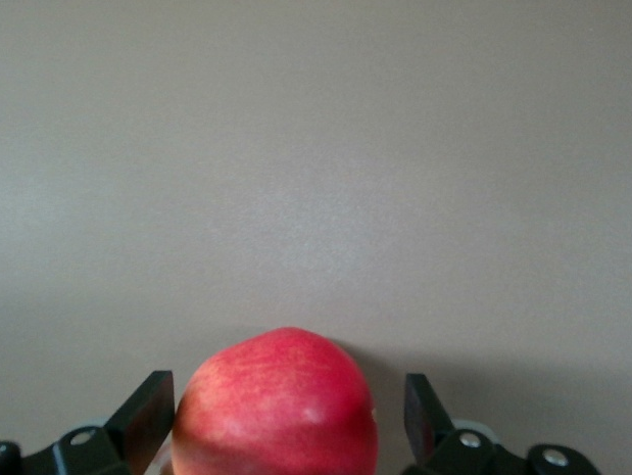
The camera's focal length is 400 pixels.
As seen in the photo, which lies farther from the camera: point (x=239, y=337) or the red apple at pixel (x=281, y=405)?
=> point (x=239, y=337)
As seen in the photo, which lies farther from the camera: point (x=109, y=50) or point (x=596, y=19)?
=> point (x=109, y=50)
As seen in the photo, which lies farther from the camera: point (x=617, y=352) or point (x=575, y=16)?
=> point (x=575, y=16)
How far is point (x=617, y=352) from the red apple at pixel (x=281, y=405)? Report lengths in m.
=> 0.15 m
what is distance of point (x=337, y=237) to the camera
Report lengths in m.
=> 0.21 m
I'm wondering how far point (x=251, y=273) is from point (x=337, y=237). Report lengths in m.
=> 0.05 m
